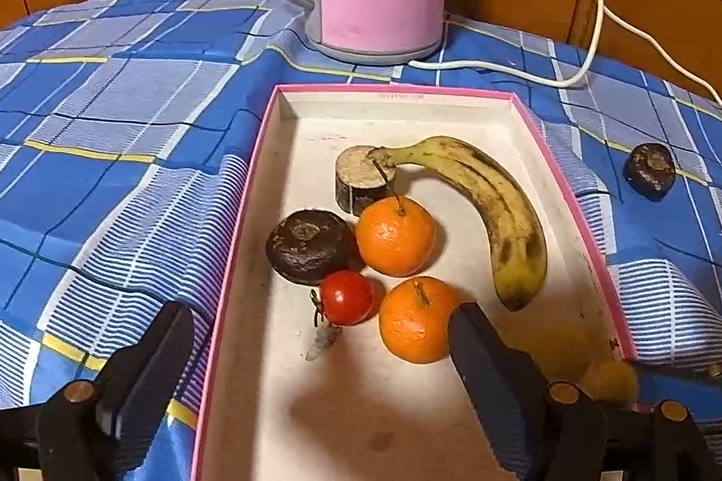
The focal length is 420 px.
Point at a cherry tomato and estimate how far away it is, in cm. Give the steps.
Location: (347, 297)
Endpoints: (316, 307), (372, 288)
Span in pixels = sqrt((372 - 316)^2 + (307 - 288)^2) = 59 px
True span ≈ 2.7 cm
Depth = focal length * true span / span in pixels = 420 * 2.7 / 59 = 19.2 cm
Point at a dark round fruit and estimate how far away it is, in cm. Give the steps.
Location: (309, 246)
Endpoints: (271, 266), (347, 226)
Span in pixels = sqrt((347 - 271)^2 + (266 - 226)^2) = 86 px
True span ≈ 4.2 cm
Depth = focal length * true span / span in pixels = 420 * 4.2 / 86 = 20.5 cm
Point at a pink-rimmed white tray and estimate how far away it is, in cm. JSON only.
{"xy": [343, 473], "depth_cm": 14.2}
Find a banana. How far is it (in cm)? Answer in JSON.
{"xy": [517, 240], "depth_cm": 19.1}
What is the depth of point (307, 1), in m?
0.35
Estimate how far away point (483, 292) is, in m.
0.20
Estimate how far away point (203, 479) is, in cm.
12.1
